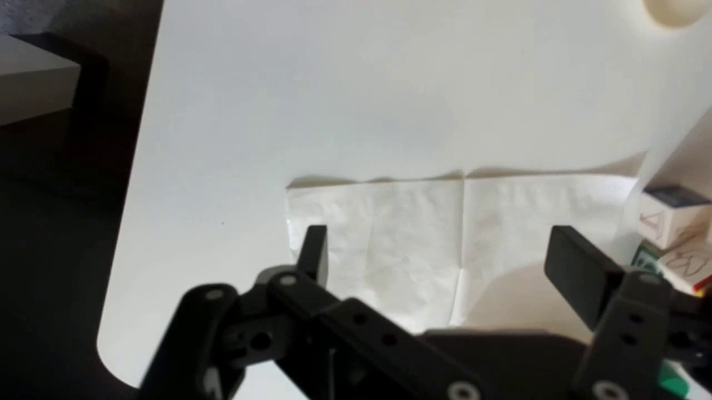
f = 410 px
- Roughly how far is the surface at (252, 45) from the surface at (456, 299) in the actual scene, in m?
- About 0.234 m
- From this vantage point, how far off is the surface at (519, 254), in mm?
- About 306 mm
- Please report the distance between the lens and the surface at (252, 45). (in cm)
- About 24.0 cm
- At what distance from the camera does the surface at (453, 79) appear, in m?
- About 0.252 m
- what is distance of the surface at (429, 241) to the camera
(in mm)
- About 298 mm
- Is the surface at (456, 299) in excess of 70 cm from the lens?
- No
